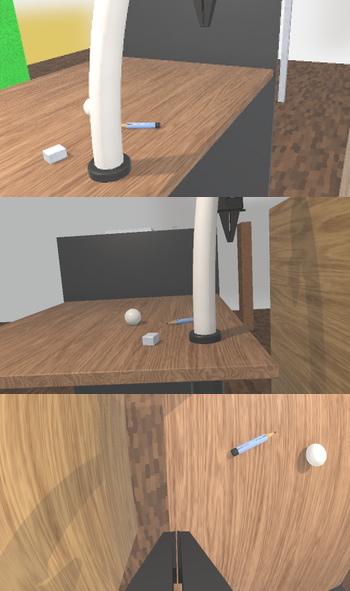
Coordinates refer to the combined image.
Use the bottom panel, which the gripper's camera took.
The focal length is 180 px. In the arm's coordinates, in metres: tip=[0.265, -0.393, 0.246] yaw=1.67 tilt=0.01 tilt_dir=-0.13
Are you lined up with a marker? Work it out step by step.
Marker: at (251, 444)
Spot straight below the gripper: (175, 466)
Error right in the image ~ 0.166 m
Error up in the image ~ 0.052 m
Image right, in the arm's axes = (cos(yaw), sin(yaw)) = (cos(1.67), sin(1.67)) = (-0.099, 0.995)
Image up, in the arm's axes = (-sin(yaw), cos(yaw)) = (-0.995, -0.099)
Move = error right * image right + error up * image up = 0.166 * (-0.099, 0.995) + 0.052 * (-0.995, -0.099) = (-0.068, 0.160) m
Target = tip + move = (0.265, -0.393) + (-0.068, 0.160) = (0.197, -0.233) m
Length of the move = sqrt((-0.068)**2 + 0.160**2) = 0.174 m
Lined up (within 0.02 m)? 0.174 >= 0.02, so no
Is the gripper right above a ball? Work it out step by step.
Ball: at (316, 454)
Spot straight below the gripper: (175, 466)
Error right in the image ~ 0.332 m
Error up in the image ~ 0.042 m
Image right, in the arm's axes = (cos(yaw), sin(yaw)) = (cos(1.67), sin(1.67)) = (-0.099, 0.995)
Image up, in the arm's axes = (-sin(yaw), cos(yaw)) = (-0.995, -0.099)
Move = error right * image right + error up * image up = 0.332 * (-0.099, 0.995) + 0.042 * (-0.995, -0.099) = (-0.075, 0.326) m
Target = tip + move = (0.265, -0.393) + (-0.075, 0.326) = (0.190, -0.067) m
Length of the move = sqrt((-0.075)**2 + 0.326**2) = 0.335 m
Lined up (within 0.02 m)? 0.335 >= 0.02, so no
